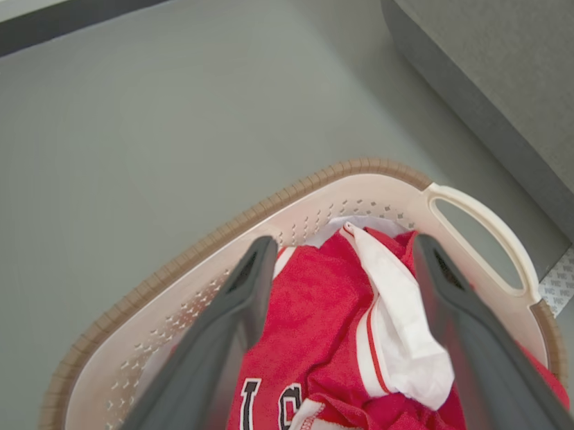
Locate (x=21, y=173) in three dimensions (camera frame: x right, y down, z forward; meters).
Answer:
(-0.284, -0.045, 0.399)

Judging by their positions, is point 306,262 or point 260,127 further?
point 260,127

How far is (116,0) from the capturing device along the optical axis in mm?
465

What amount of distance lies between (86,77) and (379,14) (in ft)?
1.402

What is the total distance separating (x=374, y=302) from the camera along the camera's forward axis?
0.234 metres

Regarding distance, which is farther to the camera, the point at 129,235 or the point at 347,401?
the point at 129,235

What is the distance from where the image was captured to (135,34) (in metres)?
0.478

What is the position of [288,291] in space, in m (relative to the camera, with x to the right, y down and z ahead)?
(0.002, 0.057, 0.254)

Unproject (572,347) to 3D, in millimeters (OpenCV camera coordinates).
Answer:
(345, 162, 354)

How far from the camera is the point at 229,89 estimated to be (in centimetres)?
45.4

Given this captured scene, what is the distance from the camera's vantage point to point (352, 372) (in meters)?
0.214

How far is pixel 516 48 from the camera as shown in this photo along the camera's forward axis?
0.284m

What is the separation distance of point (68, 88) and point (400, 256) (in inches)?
17.22

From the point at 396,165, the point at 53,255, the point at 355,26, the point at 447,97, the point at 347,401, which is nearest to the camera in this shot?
the point at 347,401

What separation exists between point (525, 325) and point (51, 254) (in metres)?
0.437

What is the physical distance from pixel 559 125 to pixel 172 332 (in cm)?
38.1

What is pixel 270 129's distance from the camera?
1.427 ft

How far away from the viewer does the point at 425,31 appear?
36.5cm

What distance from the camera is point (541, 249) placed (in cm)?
39.2

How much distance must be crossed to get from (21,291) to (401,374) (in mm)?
361

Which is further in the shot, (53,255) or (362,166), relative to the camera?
(53,255)

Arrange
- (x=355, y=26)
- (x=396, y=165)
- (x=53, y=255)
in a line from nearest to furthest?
1. (x=396, y=165)
2. (x=53, y=255)
3. (x=355, y=26)

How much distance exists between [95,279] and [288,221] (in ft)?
0.725
